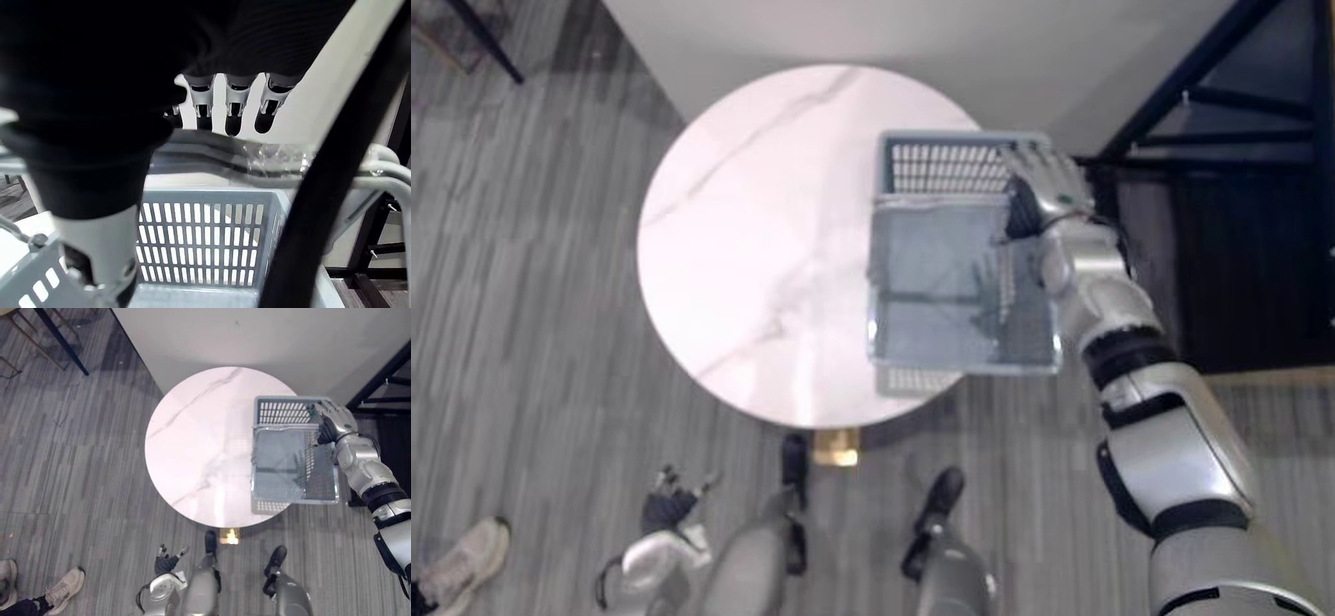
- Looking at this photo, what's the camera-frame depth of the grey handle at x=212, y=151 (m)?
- Estimated at 0.103 metres.
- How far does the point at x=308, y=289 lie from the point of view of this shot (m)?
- Around 0.070 metres.
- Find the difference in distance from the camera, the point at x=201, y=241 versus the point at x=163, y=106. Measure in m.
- Just about 0.227 metres.
